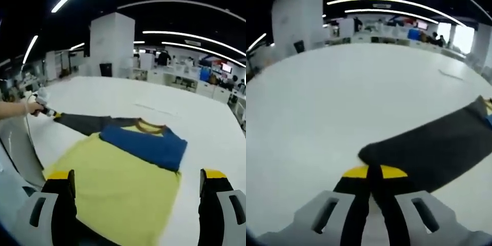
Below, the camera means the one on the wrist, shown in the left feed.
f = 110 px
How much is the distance from the spot at (182, 114) to the shirt seen at (123, 177) in m? ~0.469 metres
How far is the spot at (109, 63) from where the picture was taken in m? ~2.607 metres
how far away is the spot at (154, 120) from the spot at (95, 72)
(Unit: m) ~2.719 metres
how far the spot at (196, 145) from the spot at (109, 63)
(Unit: m) ~2.894 metres
What's the depth to the spot at (196, 145) in m? ~0.345 metres
